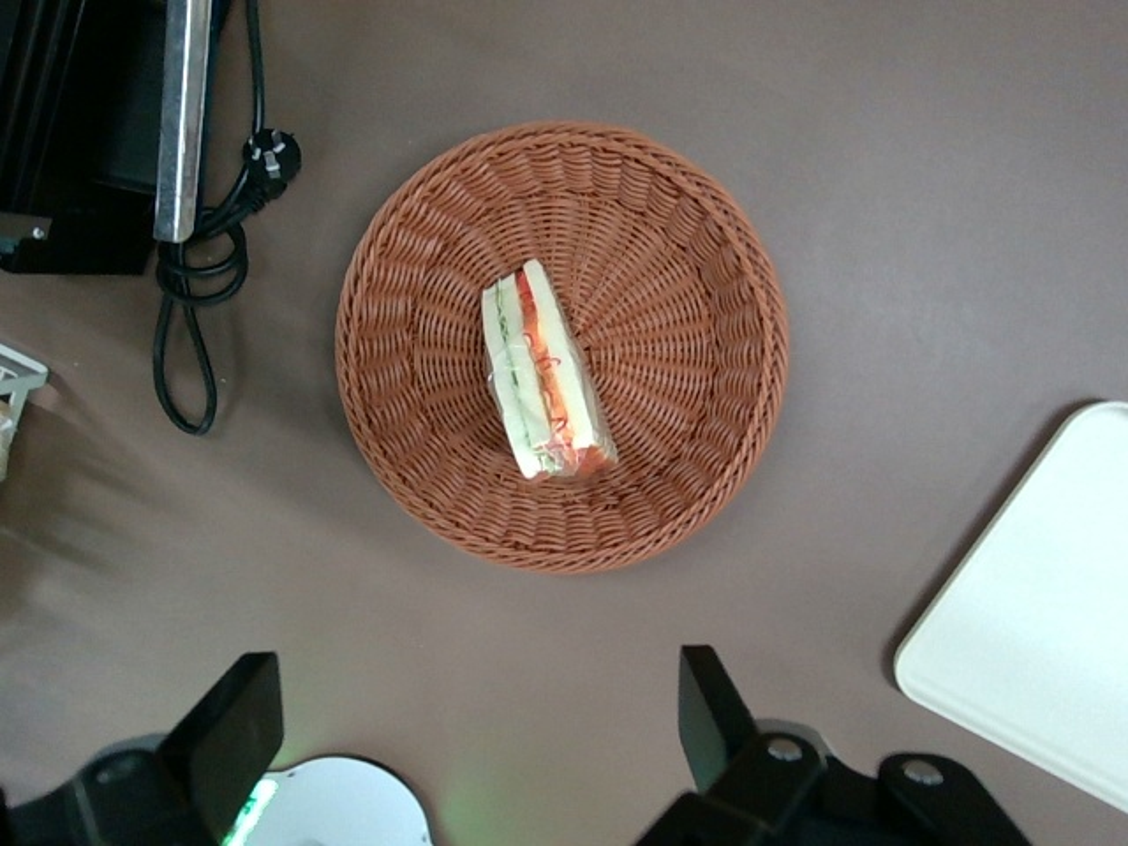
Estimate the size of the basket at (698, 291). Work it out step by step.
Real span ≈ 29.0 cm
Edge pixels: (335, 348), (786, 348)
Span in pixels = 786 − 335 = 451 px
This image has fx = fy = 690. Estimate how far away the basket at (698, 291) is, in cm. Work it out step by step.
Depth = focal length × real span / span in pixels = 690 × 29.0 / 451 = 44.4 cm
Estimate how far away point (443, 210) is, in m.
0.44
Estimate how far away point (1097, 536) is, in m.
0.50
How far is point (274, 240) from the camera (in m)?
0.49
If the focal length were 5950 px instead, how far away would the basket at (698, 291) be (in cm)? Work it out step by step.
Depth = focal length × real span / span in pixels = 5950 × 29.0 / 451 = 382.6 cm
